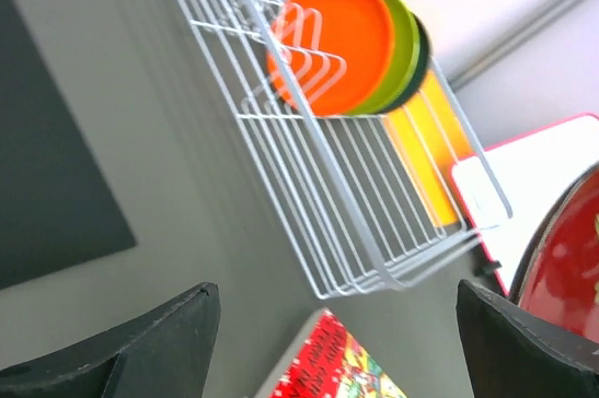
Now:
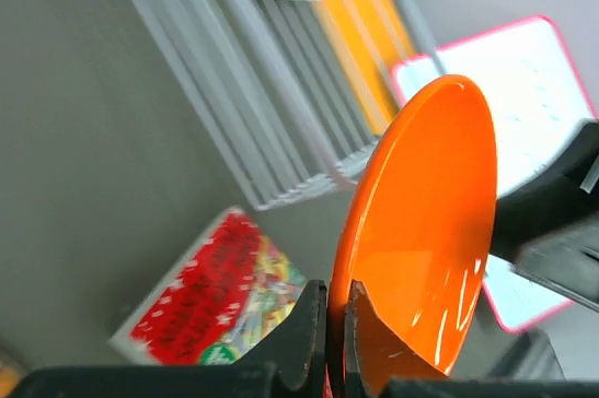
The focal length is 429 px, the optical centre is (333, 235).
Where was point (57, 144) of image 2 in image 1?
[199, 267]
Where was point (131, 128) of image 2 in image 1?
[248, 247]
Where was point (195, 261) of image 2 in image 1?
[298, 359]
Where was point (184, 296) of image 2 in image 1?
[291, 389]
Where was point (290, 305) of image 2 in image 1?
[370, 394]
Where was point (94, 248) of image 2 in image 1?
[224, 349]
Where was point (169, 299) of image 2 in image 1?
[280, 391]
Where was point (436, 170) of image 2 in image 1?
hidden
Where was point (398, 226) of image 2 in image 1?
hidden
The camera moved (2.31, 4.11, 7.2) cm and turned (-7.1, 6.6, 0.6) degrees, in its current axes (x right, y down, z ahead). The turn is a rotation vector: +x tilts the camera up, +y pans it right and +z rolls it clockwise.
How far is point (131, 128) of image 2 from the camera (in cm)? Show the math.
Same point in image 1: (248, 247)
Lens distortion: small
With the camera's turn undone = (248, 247) rotated by (7.1, -6.6, -0.6) degrees = (195, 194)
Shift in y = 194 - 128 = 66 px
Pixels from centre = 194 - 235 = -41 px
Depth = (focal length * move down - pixels from centre * move ahead) / shift = (429 * 4.11 - (-41) * 7.2) / 66 = (1763.19 - (-295.2)) / 66 = 2058.39 / 66 = 31.2 cm
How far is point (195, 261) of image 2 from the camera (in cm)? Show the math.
Same point in image 1: (298, 359)
Lens distortion: small
With the camera's turn undone = (298, 359) rotated by (7.1, -6.6, -0.6) degrees = (250, 305)
Shift in x = 250 - 195 = 55 px
Pixels from centre = 250 - 333 = -83 px
Depth = (focal length * move right - pixels from centre * move ahead) / shift = (429 * 2.31 - (-83) * 7.2) / 55 = (990.99 - (-597.6)) / 55 = 1588.59 / 55 = 28.9 cm
